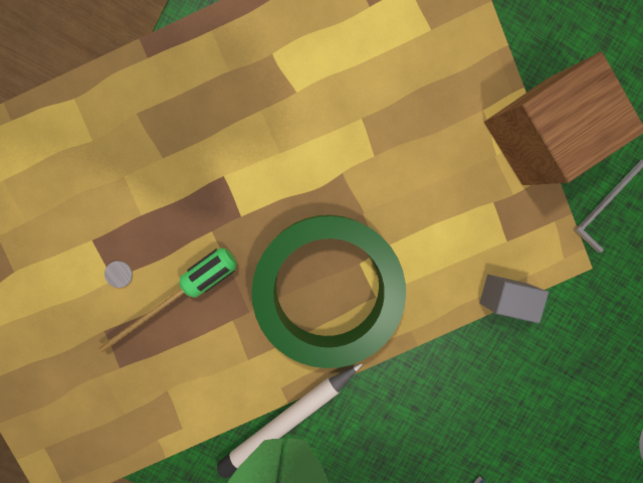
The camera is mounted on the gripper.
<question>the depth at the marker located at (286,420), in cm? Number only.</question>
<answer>29.6</answer>
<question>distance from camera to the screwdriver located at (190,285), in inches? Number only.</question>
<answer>10.9</answer>
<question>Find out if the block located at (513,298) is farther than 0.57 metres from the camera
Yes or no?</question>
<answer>No</answer>
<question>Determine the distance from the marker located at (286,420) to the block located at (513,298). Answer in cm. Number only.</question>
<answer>18.3</answer>
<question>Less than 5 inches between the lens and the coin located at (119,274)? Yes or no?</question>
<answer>No</answer>
